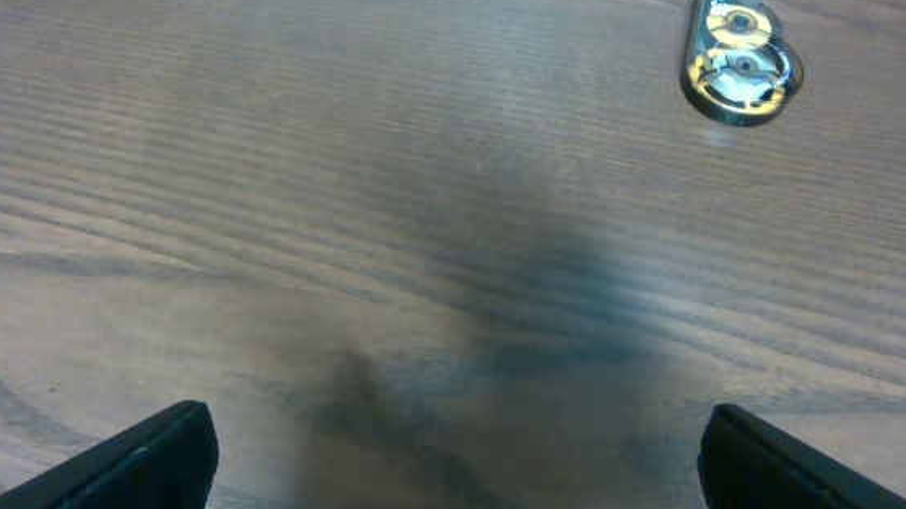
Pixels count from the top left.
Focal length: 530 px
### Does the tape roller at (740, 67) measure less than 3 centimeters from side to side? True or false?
False

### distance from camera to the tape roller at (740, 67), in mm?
About 225 millimeters

